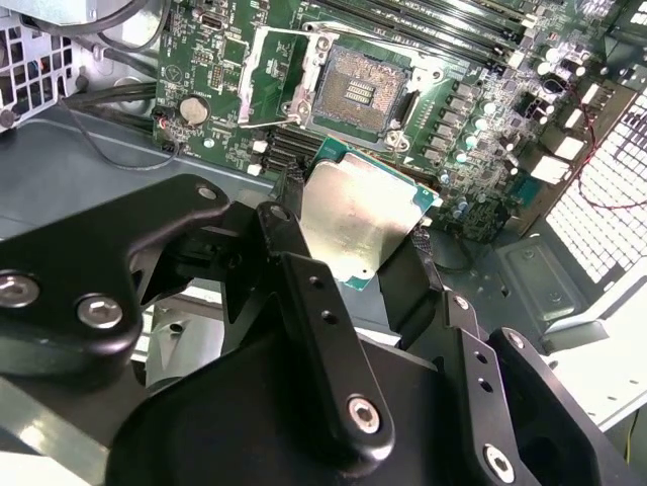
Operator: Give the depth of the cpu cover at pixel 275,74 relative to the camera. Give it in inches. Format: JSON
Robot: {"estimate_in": 11.2}
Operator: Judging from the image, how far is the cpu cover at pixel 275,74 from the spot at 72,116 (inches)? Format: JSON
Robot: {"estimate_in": 6.1}
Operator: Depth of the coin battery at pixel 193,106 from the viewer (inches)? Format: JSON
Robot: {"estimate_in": 11.6}
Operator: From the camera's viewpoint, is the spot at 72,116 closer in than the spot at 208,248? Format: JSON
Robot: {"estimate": false}
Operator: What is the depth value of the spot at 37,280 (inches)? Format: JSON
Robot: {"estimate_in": 2.4}
